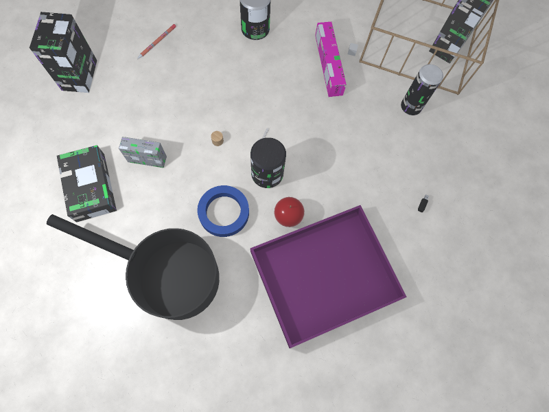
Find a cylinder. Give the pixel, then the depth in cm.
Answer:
(217,138), 96.9 cm

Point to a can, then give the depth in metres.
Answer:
[267,162], 0.859 metres

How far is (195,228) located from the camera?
92.2 centimetres

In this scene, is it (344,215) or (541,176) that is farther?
(541,176)

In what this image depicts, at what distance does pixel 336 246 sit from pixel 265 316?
21.4cm

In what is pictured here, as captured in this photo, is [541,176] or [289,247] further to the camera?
[541,176]

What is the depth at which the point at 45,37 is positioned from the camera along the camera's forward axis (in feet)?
2.907

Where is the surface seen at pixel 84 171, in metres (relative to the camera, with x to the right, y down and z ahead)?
(-0.408, -0.074, 0.906)

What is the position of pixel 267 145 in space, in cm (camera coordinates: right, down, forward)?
(-1.3, -12.4, 87.1)

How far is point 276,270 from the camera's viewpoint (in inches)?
35.25

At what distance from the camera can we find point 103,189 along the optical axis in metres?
0.894

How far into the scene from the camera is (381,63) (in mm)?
1056

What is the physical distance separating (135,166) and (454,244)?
2.422 feet

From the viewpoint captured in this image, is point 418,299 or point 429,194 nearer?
point 418,299

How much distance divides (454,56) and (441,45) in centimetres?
4.9

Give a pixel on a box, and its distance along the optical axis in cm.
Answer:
(86, 183), 89.6 cm

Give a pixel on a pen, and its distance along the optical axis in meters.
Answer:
(156, 41), 1.069 meters

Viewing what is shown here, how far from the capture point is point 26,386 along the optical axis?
808 millimetres

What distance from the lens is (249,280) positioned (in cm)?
89.0

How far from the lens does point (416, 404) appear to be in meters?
0.823

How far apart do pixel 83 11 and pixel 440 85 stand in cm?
94.4
